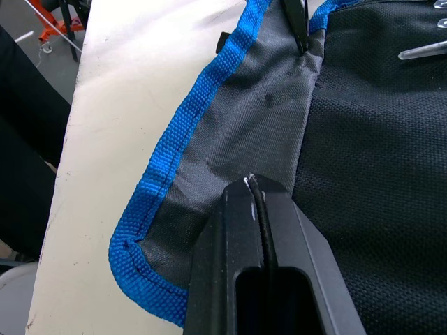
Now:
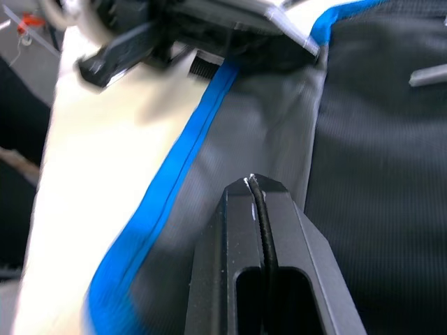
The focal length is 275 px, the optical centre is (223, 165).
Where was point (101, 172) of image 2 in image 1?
[119, 142]
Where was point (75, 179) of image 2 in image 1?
[96, 149]
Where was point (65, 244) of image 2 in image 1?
[87, 201]
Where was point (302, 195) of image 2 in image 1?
[296, 154]
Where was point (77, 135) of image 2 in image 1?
[98, 114]
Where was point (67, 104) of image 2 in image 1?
[89, 89]
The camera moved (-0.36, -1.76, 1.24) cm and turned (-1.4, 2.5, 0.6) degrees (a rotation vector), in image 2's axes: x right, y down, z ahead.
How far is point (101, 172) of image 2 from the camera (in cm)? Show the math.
In image 1: (119, 142)
Lens distortion: small
Without the rotation = (119, 142) rotated by (1.4, -2.5, -0.6) degrees = (105, 136)
Disparity in y = 136 − 172 = -36 px
Pixels from centre = 136 − 165 = -29 px
Depth = (focal length × move down − pixels from centre × move ahead) ÷ disparity = (275 × (-1.76) − (-29) × 1.24) ÷ (-36) = (-484 − (-35.96)) ÷ (-36) = -448.04 ÷ (-36) = 12.4 cm
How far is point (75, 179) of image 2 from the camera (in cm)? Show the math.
In image 1: (96, 149)
Lens distortion: small
Without the rotation = (96, 149) rotated by (1.4, -2.5, -0.6) degrees = (81, 143)
Disparity in y = 143 − 179 = -36 px
Pixels from centre = 143 − 165 = -22 px
Depth = (focal length × move down − pixels from centre × move ahead) ÷ disparity = (275 × (-1.76) − (-22) × 1.24) ÷ (-36) = (-484 − (-27.28)) ÷ (-36) = -456.72 ÷ (-36) = 12.7 cm
